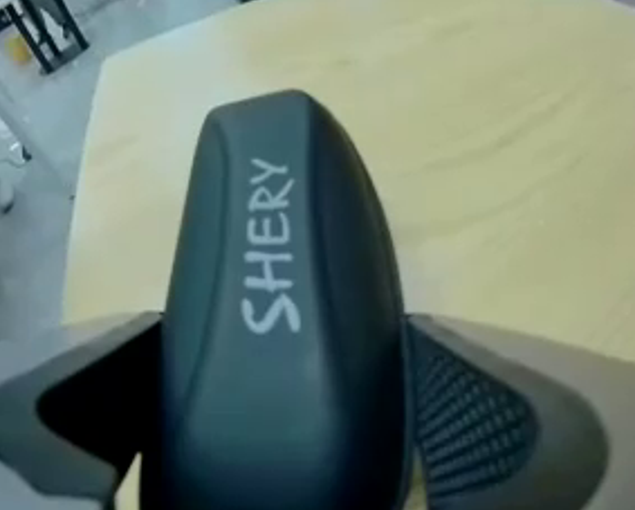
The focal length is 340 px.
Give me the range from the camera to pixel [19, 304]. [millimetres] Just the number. 1088
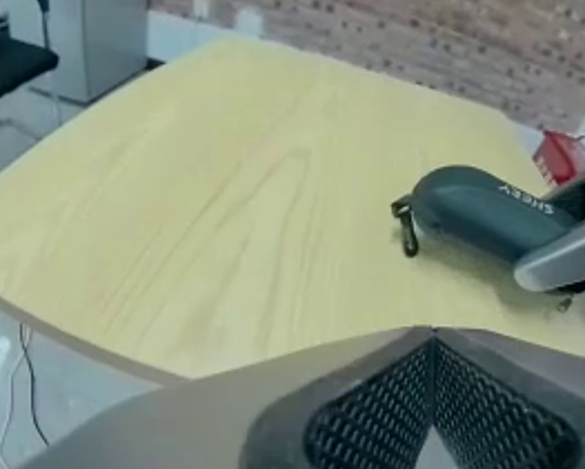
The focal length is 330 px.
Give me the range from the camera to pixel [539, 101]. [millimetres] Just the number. 1402
